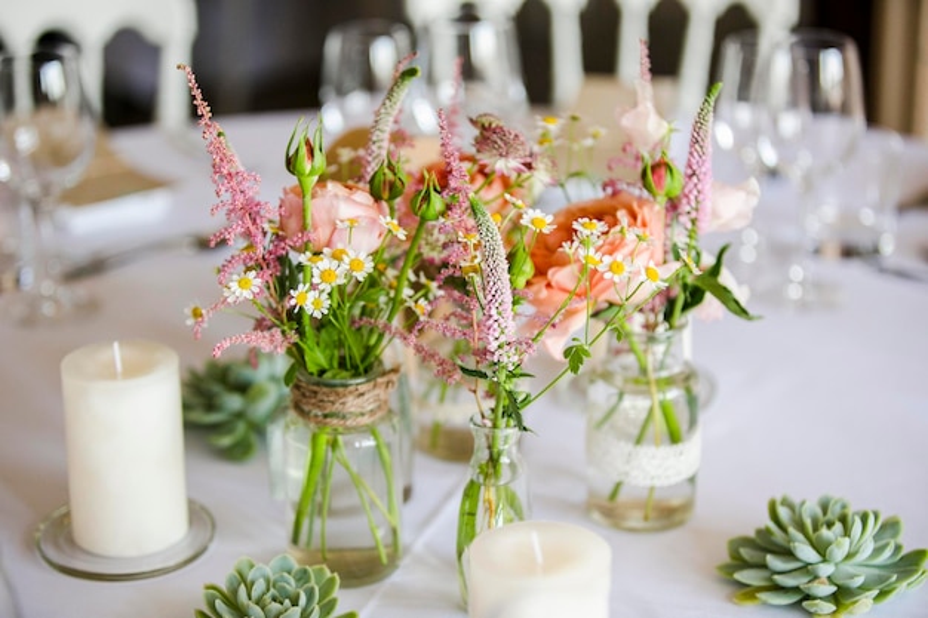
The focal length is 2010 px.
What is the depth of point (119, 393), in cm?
111.7
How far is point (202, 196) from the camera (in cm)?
178.2
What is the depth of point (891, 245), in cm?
162.8
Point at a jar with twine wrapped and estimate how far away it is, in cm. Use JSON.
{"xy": [344, 474], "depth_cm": 111.9}
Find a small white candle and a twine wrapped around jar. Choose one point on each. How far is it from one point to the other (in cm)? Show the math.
Small white candle: at (125, 448), depth ≈ 112.9 cm
Twine wrapped around jar: at (344, 399), depth ≈ 108.7 cm
Offset across the image ≈ 12.9 cm
Depth offset = 112.9 − 108.7 = 4.2 cm
Straight-line distance = √(offset across the image² + depth offset²) = √(12.9² + 4.2²) = 13.6 cm
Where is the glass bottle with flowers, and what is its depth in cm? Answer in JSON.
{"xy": [326, 328], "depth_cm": 108.1}
